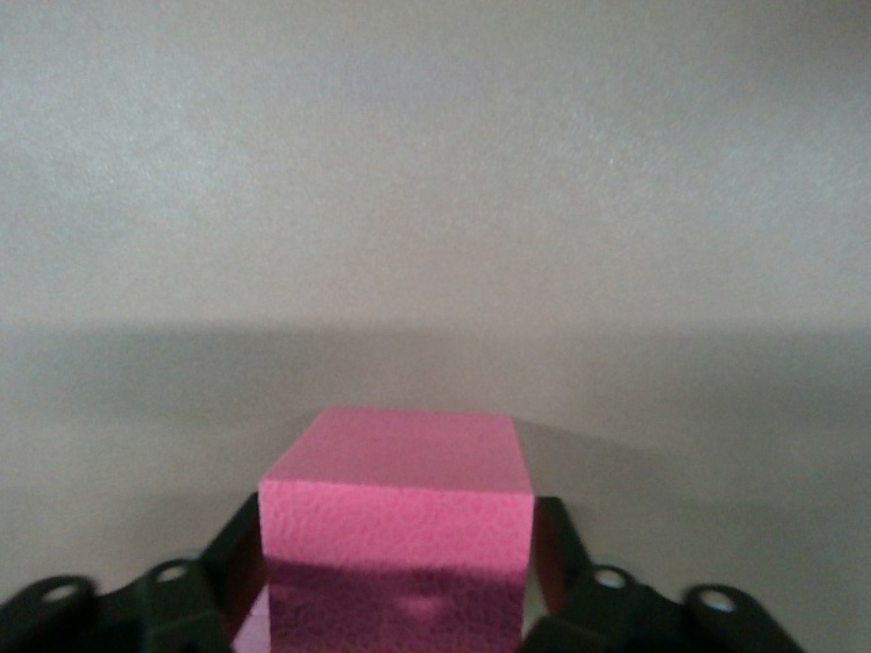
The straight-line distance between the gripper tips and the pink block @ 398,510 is 0.052 m.
